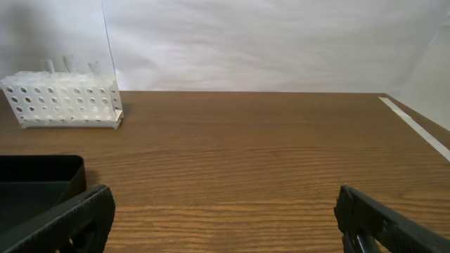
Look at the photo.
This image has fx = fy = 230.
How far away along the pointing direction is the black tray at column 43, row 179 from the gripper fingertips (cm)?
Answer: 14.4
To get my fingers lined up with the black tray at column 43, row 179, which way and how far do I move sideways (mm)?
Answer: 268 left
